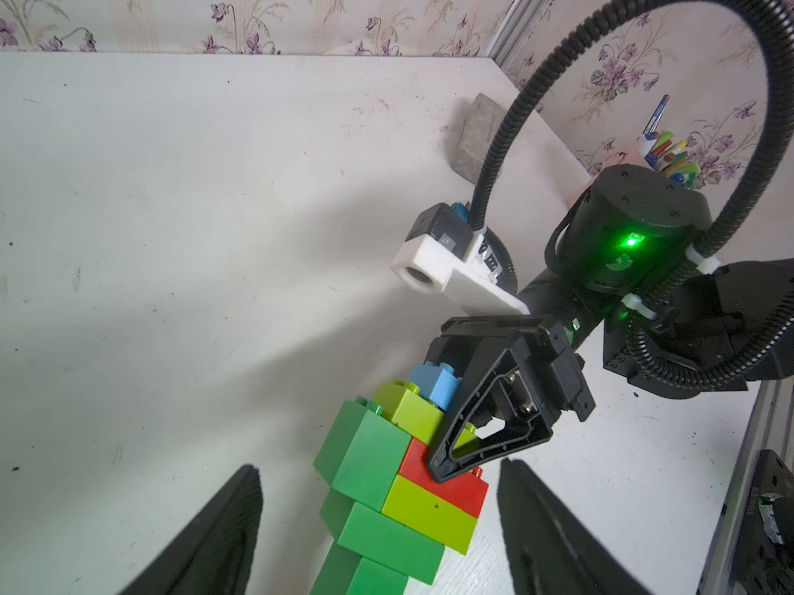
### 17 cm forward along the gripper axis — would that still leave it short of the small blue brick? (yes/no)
no

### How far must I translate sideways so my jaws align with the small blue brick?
right: 2.8 cm

